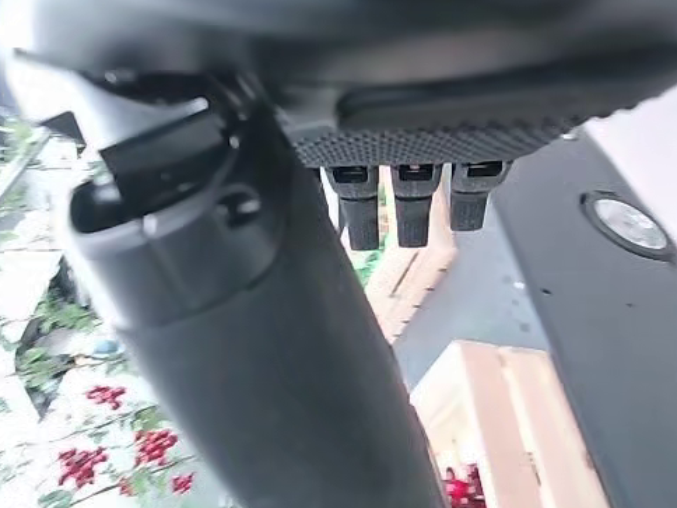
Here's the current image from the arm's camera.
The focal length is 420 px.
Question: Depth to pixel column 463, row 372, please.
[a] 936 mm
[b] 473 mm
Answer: b

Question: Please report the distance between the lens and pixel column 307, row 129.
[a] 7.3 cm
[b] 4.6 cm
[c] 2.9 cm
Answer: a

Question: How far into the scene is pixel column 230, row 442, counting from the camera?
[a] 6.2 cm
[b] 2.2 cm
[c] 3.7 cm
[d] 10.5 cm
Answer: a

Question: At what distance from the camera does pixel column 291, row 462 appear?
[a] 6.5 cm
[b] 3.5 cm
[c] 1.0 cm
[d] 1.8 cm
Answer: a

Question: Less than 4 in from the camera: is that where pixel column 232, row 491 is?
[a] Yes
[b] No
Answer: a

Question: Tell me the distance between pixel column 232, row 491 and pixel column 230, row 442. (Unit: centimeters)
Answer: 1.3 cm

